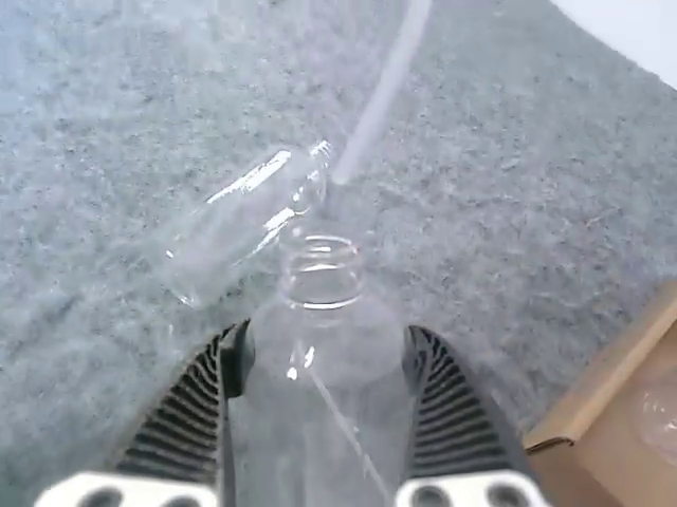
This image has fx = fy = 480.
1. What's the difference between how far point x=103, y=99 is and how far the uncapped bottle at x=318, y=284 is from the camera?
6.8cm.
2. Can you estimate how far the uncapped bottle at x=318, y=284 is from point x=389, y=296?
4.3cm.
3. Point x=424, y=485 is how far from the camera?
7.6cm.
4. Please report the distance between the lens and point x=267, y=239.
25.4cm.
